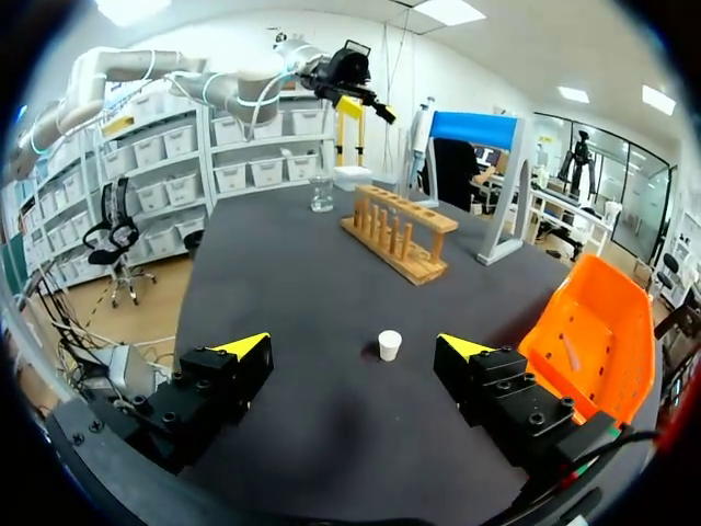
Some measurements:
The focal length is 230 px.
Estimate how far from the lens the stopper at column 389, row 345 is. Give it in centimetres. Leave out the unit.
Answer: 19.6
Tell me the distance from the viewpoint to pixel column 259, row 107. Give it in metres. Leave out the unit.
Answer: 0.396
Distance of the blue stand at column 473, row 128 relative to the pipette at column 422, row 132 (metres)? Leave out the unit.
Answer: 0.126
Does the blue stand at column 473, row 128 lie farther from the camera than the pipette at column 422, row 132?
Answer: No
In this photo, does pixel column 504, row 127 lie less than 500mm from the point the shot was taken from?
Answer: Yes
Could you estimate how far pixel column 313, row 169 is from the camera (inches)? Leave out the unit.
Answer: 76.9
